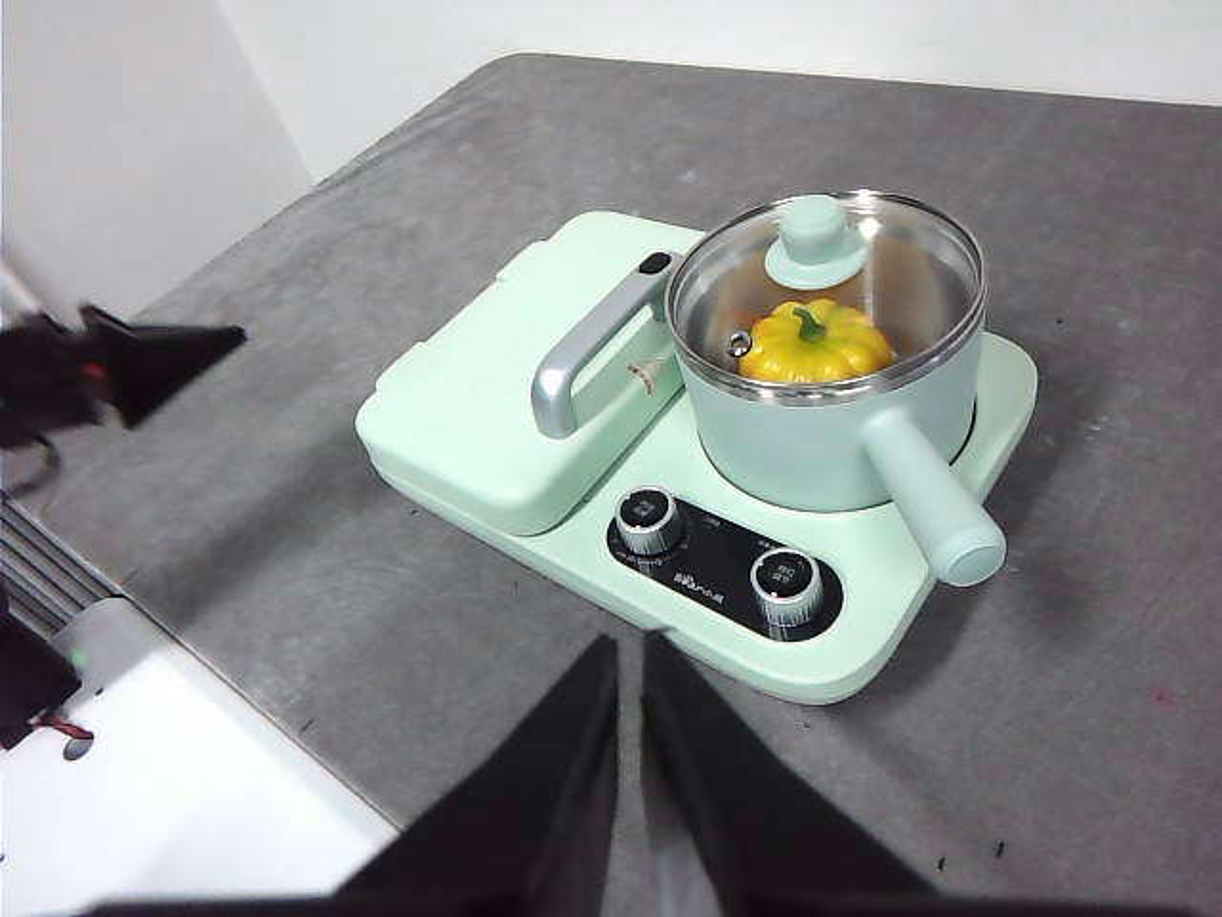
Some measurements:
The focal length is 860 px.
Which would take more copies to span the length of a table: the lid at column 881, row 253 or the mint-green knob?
the mint-green knob
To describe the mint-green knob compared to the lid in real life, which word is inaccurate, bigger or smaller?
bigger
